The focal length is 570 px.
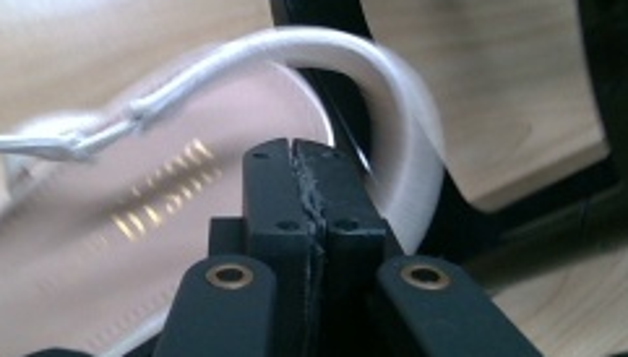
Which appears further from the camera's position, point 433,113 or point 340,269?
point 433,113

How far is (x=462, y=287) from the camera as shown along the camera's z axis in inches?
2.97

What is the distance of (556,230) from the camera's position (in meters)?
0.179

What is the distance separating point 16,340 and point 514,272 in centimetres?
15.7

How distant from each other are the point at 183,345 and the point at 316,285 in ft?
0.095

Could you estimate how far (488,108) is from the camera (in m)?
0.288

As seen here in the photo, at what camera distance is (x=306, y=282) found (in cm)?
8.4

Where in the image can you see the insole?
(178, 191)

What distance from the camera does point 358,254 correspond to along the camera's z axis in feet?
0.276

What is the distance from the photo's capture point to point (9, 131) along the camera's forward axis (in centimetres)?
17.7

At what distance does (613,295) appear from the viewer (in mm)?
275

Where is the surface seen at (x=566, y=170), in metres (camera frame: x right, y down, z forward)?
(0.121, -0.004, 0.293)

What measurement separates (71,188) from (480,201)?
0.174 metres

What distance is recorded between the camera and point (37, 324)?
156mm

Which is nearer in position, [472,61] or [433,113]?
[433,113]

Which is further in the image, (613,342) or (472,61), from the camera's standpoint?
(472,61)

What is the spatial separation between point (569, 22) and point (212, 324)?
0.345 m

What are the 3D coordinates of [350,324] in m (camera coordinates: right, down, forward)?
(0.005, 0.022, 0.086)
